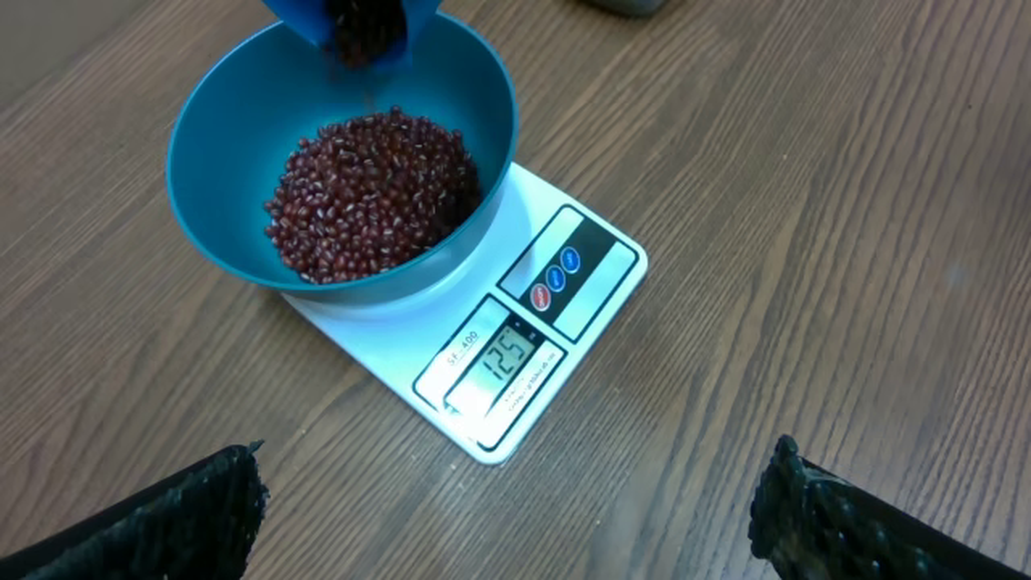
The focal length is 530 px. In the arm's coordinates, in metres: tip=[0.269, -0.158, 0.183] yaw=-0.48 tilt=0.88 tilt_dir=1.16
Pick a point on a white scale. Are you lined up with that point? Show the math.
White scale: pixel (474, 347)
Going straight down, the gripper lands at: (541, 508)
Error right in the image: about -0.035 m
Error up in the image: about 0.081 m
Image right, in the arm's axes = (cos(yaw), sin(yaw)) = (cos(-0.48), sin(-0.48)) = (0.887, -0.462)
Image up, in the arm's axes = (-sin(yaw), cos(yaw)) = (0.462, 0.887)
Move = error right * image right + error up * image up = -0.035 * (0.887, -0.462) + 0.081 * (0.462, 0.887) = (0.006, 0.088) m
Goal = tip + move = (0.269, -0.158) + (0.006, 0.088) = (0.275, -0.070) m
Length of the move = sqrt(0.006^2 + 0.088^2) = 0.088 m
Lined up (within 0.02 m)? 0.088 >= 0.02, so no
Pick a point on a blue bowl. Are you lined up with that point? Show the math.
Blue bowl: pixel (274, 94)
Going straight down, the gripper lands at: (541, 508)
Error right in the image: about -0.145 m
Error up in the image: about 0.209 m
Image right, in the arm's axes = (cos(yaw), sin(yaw)) = (cos(-0.48), sin(-0.48)) = (0.887, -0.462)
Image up, in the arm's axes = (-sin(yaw), cos(yaw)) = (0.462, 0.887)
Move = error right * image right + error up * image up = -0.145 * (0.887, -0.462) + 0.209 * (0.462, 0.887) = (-0.032, 0.252) m
Goal = tip + move = (0.269, -0.158) + (-0.032, 0.252) = (0.237, 0.094) m
Length of the move = sqrt((-0.032)^2 + 0.252^2) = 0.254 m
Lined up (within 0.02 m)? 0.254 >= 0.02, so no
